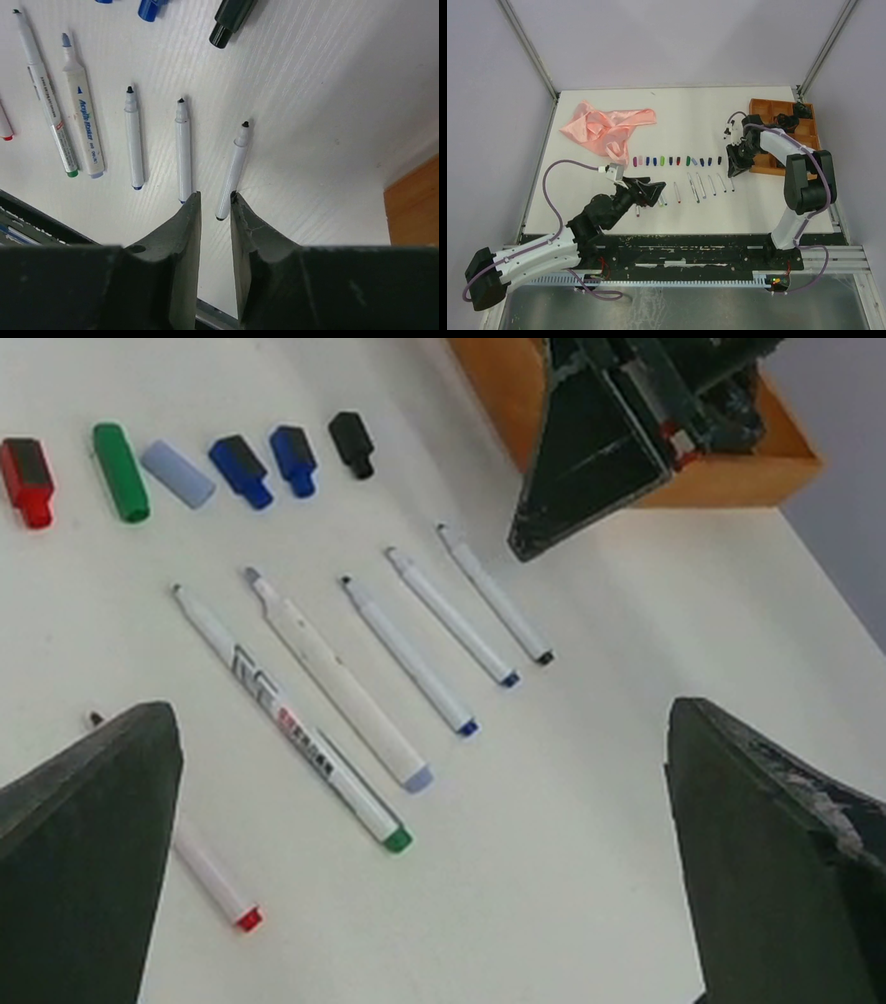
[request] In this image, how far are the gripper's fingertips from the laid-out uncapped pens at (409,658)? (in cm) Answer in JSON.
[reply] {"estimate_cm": 27.5}
